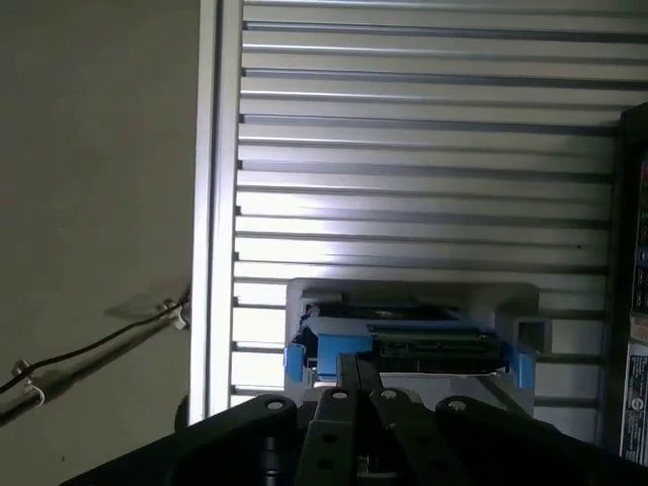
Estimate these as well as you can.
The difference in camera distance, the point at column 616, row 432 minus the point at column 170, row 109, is -32.8 inches.
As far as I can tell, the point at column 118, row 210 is 46.4 inches from the camera.
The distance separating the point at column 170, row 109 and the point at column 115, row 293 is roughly 22.3 inches.
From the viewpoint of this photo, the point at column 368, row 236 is 13.9 inches away.
